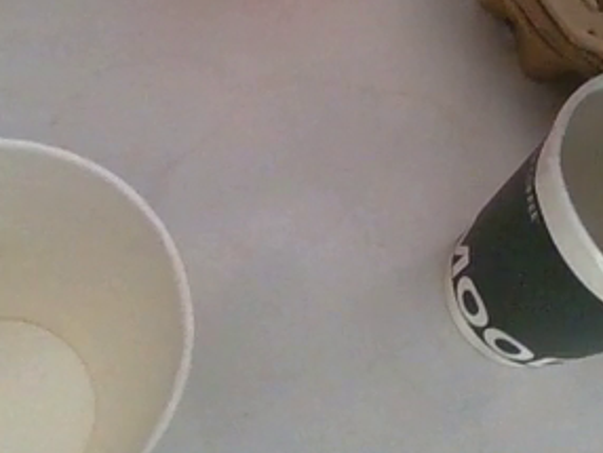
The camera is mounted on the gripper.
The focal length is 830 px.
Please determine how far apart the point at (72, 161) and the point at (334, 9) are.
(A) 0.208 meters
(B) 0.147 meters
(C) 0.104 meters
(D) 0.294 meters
A
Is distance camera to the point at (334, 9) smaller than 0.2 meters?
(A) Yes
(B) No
B
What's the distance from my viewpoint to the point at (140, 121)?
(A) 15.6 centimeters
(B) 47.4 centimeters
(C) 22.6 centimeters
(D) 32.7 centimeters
D
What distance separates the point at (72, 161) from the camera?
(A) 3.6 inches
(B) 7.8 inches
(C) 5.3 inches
B
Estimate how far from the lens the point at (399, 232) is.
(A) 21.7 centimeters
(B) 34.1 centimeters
B
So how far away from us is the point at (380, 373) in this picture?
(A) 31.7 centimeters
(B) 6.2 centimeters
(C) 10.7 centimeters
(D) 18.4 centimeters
A
